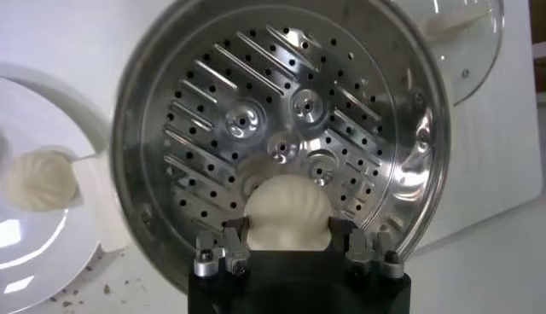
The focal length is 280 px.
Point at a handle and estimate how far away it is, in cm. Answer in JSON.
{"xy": [91, 167], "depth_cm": 21.0}
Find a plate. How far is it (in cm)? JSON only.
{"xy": [48, 240], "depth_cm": 38.7}
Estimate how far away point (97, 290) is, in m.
0.416
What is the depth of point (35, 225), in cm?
38.2
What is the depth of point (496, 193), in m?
0.571
